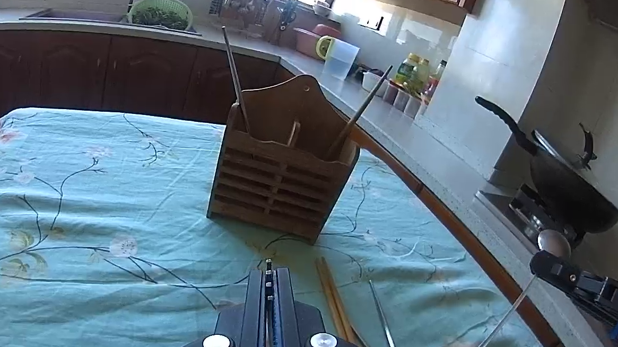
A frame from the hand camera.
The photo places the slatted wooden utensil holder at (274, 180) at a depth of 36.4 cm.
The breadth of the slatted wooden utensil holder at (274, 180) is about 14.4 cm.
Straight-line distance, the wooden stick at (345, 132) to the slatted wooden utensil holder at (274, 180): 10.7 cm.
